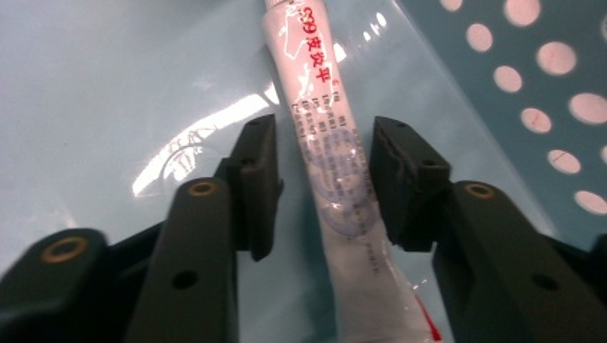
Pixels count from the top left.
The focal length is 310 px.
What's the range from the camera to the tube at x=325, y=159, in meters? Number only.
0.088
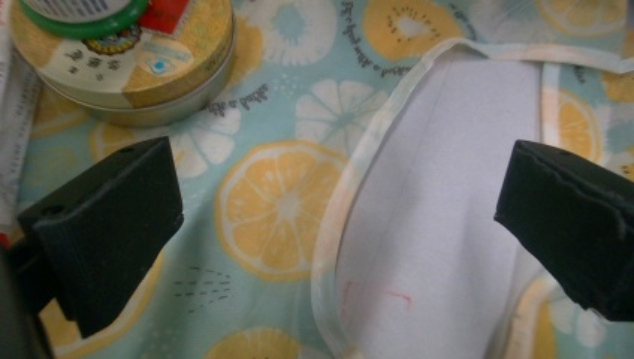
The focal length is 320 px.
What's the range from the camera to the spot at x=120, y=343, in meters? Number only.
0.096
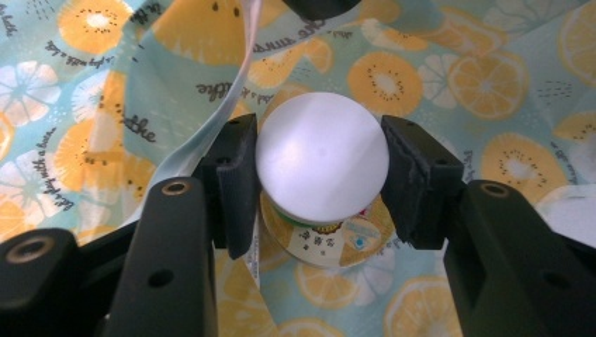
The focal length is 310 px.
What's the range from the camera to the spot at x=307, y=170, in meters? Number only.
0.083
